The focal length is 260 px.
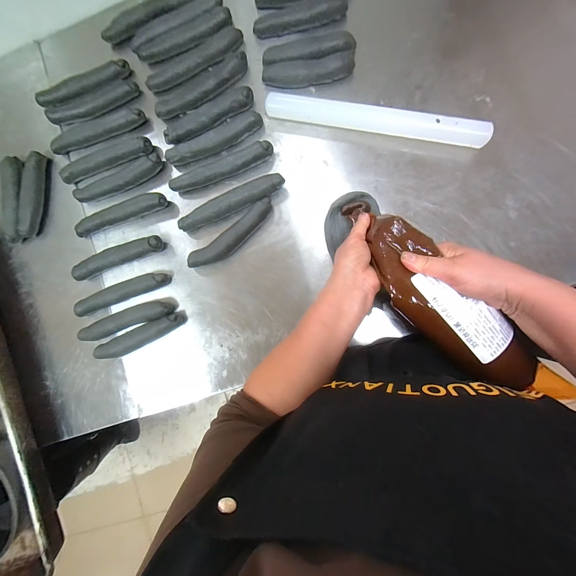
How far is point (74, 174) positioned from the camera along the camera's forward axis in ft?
1.411

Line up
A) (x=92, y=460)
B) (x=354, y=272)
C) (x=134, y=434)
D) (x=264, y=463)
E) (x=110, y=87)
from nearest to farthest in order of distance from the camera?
1. (x=264, y=463)
2. (x=354, y=272)
3. (x=110, y=87)
4. (x=92, y=460)
5. (x=134, y=434)

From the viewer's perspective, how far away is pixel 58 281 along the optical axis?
45.6 cm

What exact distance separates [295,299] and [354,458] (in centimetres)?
25.1

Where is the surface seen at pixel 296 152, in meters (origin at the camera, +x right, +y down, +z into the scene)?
(0.013, -0.212, 0.414)

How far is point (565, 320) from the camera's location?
224 millimetres

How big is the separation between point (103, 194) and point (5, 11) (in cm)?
38.0

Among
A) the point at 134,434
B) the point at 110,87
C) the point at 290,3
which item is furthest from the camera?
the point at 134,434

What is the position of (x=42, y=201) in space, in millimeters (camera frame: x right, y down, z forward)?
(-429, -152, 460)

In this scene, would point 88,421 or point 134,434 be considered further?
point 134,434

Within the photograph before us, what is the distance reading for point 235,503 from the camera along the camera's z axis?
0.554 ft

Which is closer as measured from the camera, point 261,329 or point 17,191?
point 261,329

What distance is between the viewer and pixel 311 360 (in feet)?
0.957

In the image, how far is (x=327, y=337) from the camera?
29.7 cm

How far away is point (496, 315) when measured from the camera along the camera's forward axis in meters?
0.276

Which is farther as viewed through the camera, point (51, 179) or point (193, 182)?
point (51, 179)

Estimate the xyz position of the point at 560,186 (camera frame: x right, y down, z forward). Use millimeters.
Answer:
(379, -140, 365)

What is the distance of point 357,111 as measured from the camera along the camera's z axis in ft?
1.292

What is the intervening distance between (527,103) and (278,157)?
36.1 centimetres

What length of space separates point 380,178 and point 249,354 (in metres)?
0.334

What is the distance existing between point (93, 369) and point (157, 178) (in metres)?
0.337

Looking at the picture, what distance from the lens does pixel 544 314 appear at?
0.234m

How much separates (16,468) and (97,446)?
797mm
